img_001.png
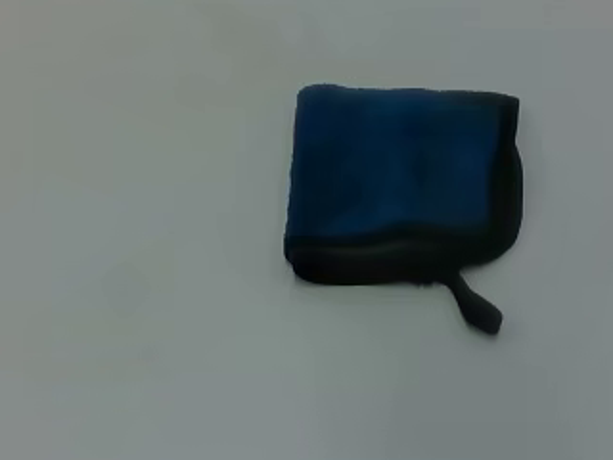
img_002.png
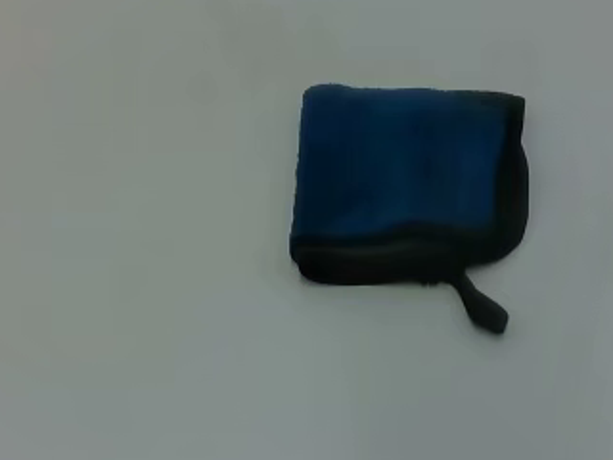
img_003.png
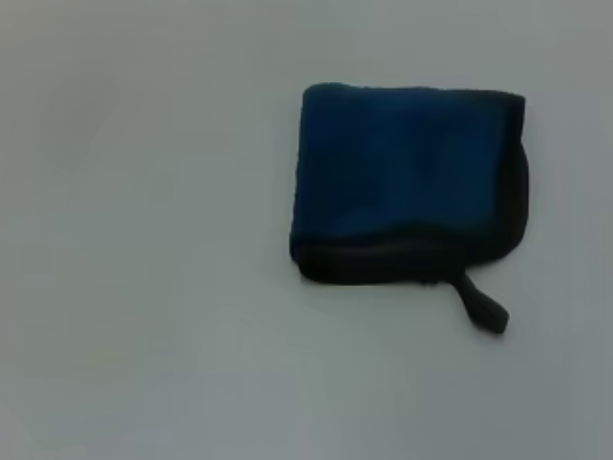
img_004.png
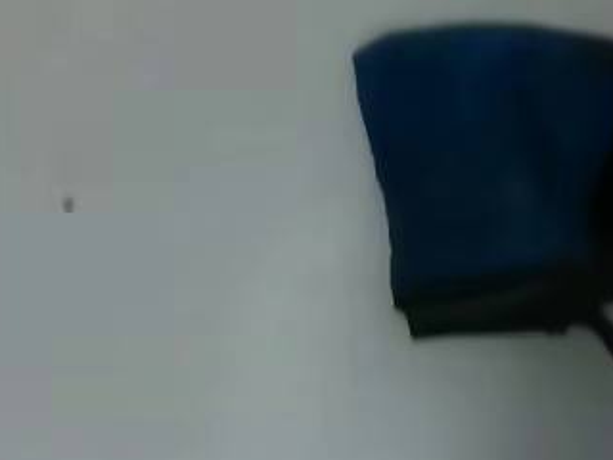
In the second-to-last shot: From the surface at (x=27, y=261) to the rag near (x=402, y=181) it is 189 mm.
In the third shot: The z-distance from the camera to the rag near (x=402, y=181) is 571 mm.
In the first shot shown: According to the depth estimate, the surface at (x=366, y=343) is 543 mm from the camera.
